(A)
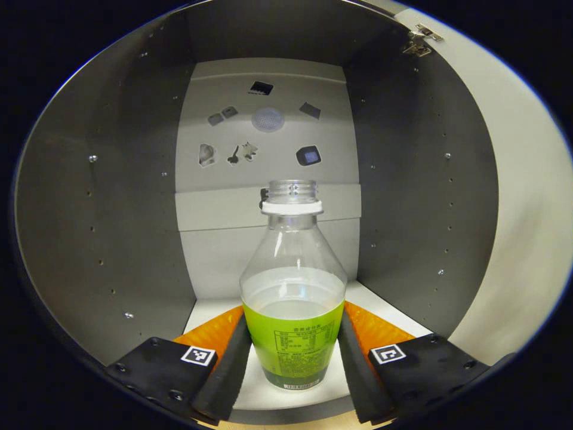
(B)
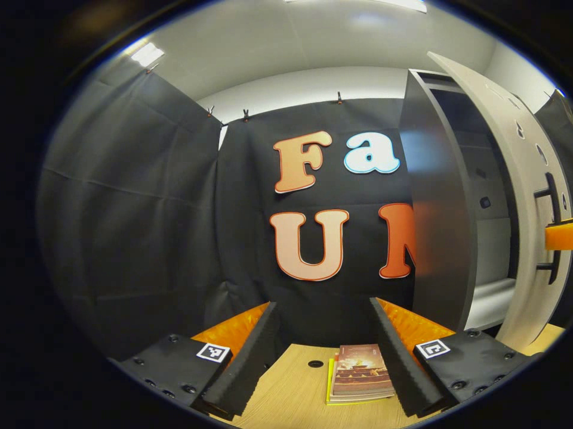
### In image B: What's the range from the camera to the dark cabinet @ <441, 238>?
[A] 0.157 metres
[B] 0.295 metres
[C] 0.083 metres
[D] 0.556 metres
[B]

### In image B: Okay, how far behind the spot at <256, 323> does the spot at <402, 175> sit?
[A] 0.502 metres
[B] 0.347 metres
[A]

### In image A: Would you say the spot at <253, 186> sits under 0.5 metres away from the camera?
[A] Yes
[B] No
[A]

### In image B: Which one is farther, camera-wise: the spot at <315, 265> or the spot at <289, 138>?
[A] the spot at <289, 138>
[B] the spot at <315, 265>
[A]

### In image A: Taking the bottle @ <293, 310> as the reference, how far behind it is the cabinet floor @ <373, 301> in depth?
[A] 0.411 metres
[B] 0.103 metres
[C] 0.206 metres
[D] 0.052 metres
[C]

